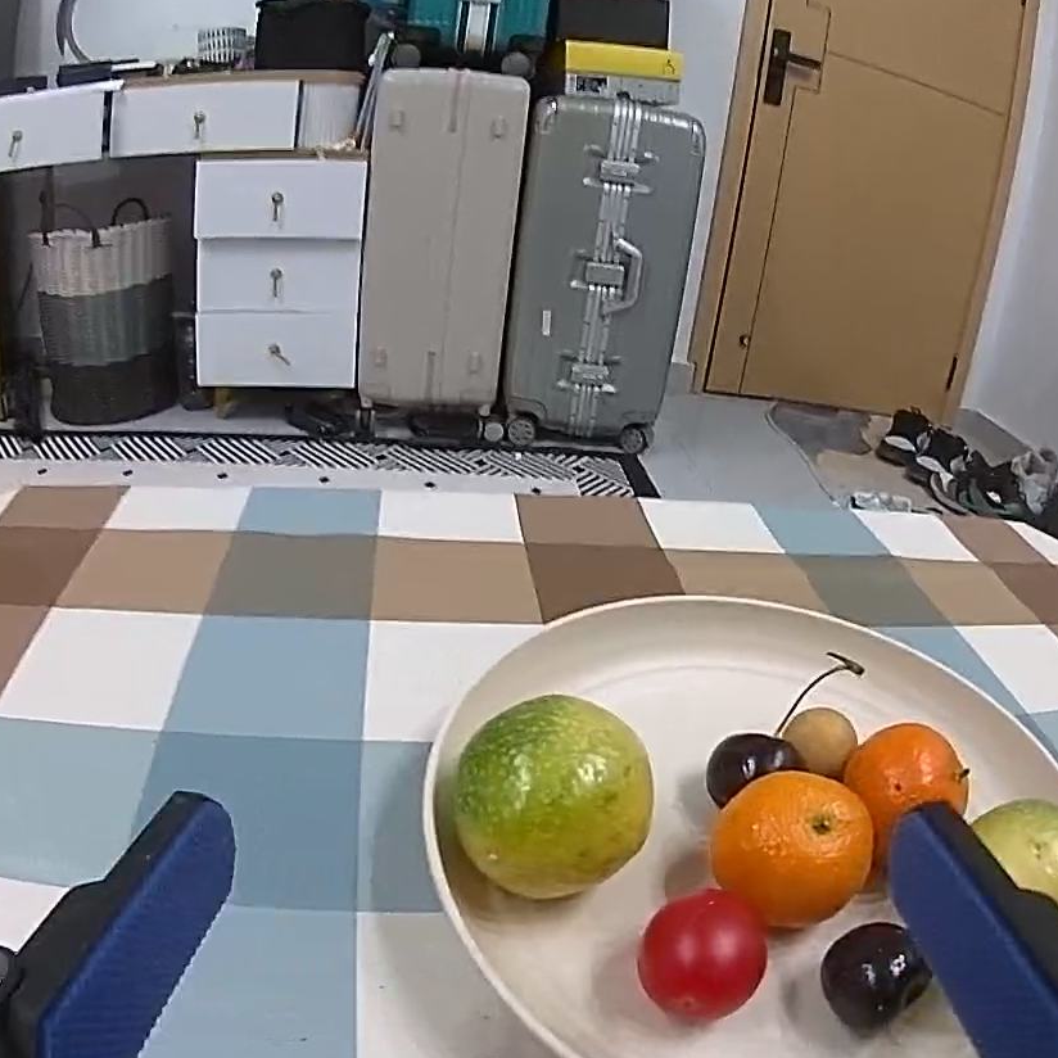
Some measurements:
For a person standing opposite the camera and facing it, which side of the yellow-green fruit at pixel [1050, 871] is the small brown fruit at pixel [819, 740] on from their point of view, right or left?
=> right
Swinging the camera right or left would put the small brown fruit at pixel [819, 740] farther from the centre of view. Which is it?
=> left
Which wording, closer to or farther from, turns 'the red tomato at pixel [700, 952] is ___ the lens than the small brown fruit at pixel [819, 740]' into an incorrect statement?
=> farther from
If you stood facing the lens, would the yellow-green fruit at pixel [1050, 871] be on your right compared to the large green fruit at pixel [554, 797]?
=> no
